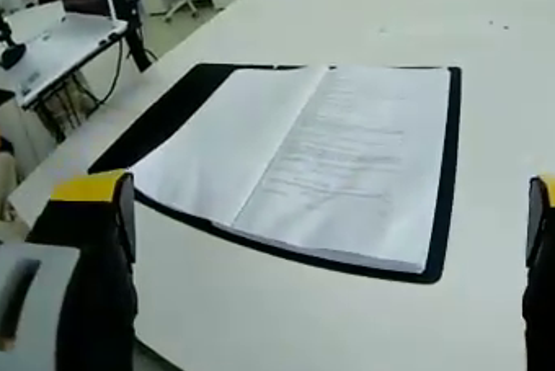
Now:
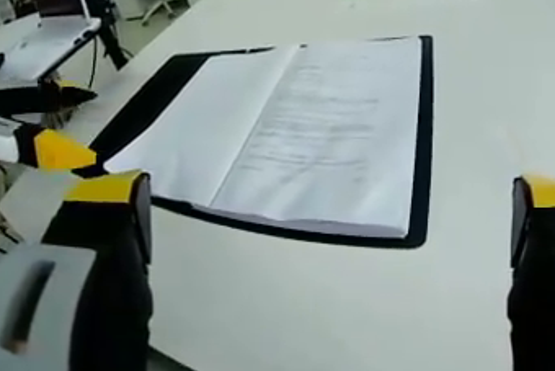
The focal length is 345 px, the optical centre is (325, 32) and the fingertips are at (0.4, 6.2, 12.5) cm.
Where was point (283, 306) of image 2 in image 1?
[299, 330]
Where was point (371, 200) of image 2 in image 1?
[393, 234]
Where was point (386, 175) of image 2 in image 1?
[408, 210]
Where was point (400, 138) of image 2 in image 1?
[424, 173]
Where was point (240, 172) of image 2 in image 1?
[264, 195]
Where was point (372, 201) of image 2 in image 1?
[394, 235]
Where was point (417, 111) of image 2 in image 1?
[442, 147]
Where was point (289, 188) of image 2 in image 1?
[313, 216]
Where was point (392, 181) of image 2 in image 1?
[414, 216]
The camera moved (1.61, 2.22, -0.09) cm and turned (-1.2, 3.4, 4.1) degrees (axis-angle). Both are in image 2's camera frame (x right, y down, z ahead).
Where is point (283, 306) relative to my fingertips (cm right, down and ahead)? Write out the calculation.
In image 1: (299, 330)
Lens distortion: too large to triangulate
Depth: about 20.0 cm
Right of the camera: about -3.2 cm
Down from the camera: about 20.9 cm
From the fingertips = (right, down, depth) - fingertips = (-3.2, 20.9, 20.0) - (0.4, 6.2, 12.5) = (-3.6, 14.7, 7.5) cm
Would closing now pinch that exact spot? no
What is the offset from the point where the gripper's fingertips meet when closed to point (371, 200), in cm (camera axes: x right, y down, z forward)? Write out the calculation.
In image 1: (393, 234)
Lens distortion: too large to triangulate
Depth: about 25.9 cm
Right of the camera: about 3.8 cm
Down from the camera: about 13.8 cm
From the fingertips = (right, down, depth) - fingertips = (3.8, 13.8, 25.9) - (0.4, 6.2, 12.5) = (3.4, 7.6, 13.4) cm
Would closing now pinch that exact spot? no
